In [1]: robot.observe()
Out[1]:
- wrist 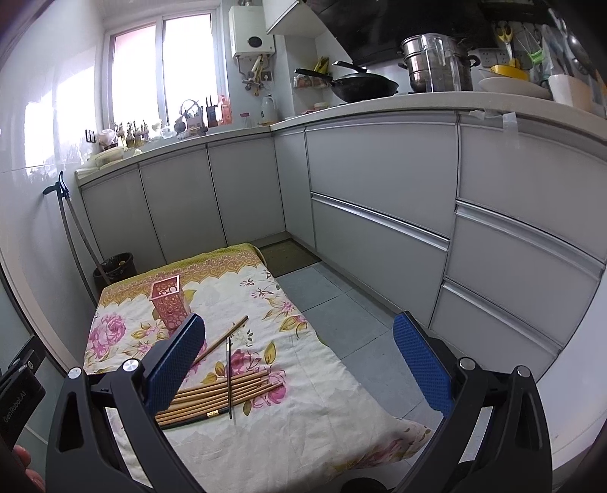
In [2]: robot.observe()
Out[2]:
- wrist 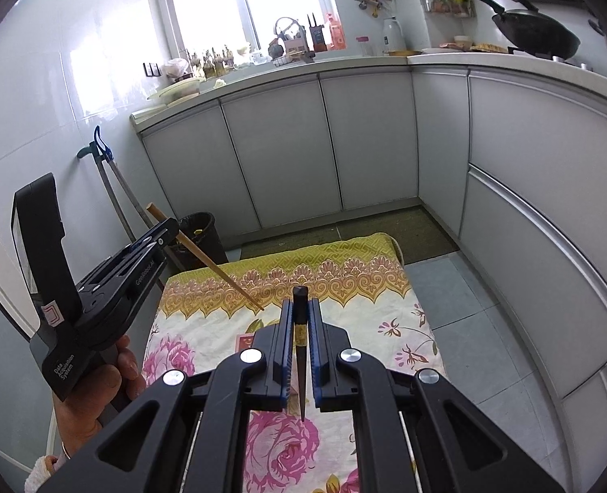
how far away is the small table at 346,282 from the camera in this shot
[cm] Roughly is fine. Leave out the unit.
53
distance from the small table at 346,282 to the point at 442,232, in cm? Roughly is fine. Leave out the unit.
78
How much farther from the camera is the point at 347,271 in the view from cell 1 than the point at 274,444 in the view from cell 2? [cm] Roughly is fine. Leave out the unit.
75
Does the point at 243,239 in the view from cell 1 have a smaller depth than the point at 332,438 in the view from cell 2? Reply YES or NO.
NO
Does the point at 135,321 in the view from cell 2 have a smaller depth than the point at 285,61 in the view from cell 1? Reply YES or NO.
YES
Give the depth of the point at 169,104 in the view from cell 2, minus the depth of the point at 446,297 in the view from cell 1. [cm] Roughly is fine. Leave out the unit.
41
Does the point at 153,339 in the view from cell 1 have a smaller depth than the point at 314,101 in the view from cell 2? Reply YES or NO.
YES
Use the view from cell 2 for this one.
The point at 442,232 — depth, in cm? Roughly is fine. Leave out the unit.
104
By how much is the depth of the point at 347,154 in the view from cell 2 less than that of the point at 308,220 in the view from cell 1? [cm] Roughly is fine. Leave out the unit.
21
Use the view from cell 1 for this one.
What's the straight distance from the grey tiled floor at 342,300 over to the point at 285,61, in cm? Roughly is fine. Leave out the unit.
170
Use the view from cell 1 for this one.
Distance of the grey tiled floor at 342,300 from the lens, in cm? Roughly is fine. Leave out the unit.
101
